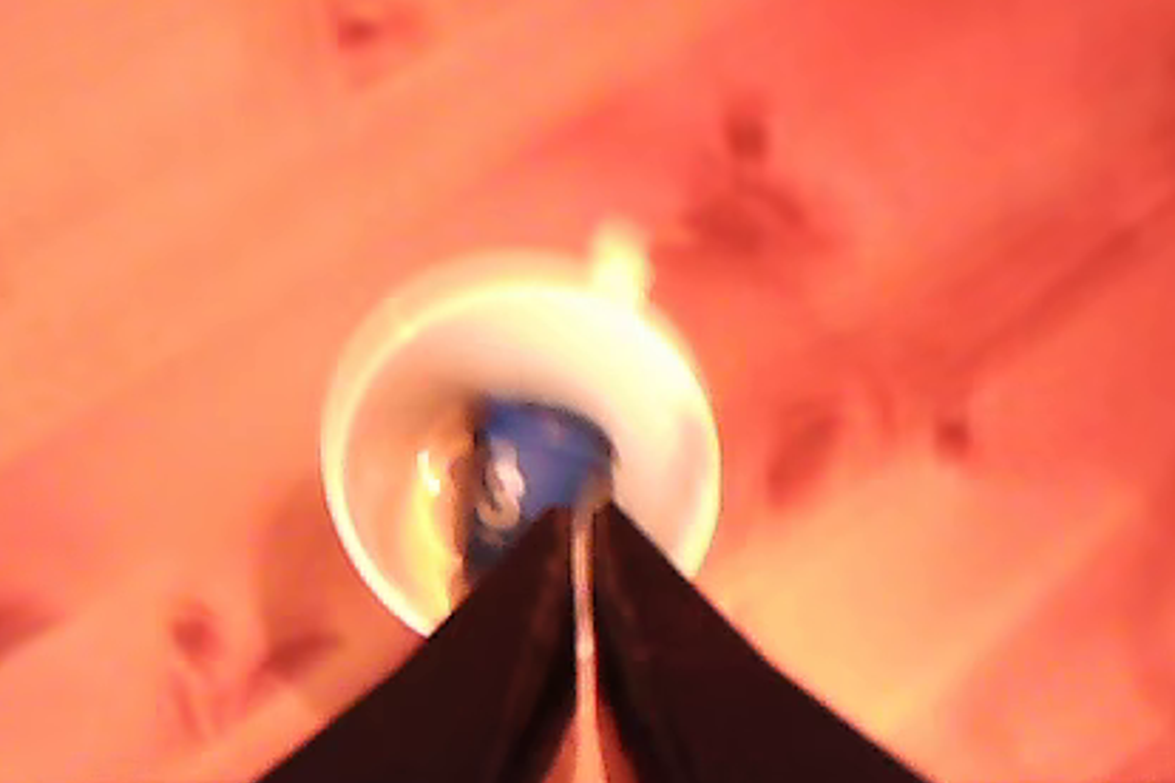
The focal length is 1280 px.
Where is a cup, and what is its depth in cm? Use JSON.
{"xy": [509, 364], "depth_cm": 30.7}
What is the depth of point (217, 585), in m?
0.328
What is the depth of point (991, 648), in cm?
33.6
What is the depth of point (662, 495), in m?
0.282
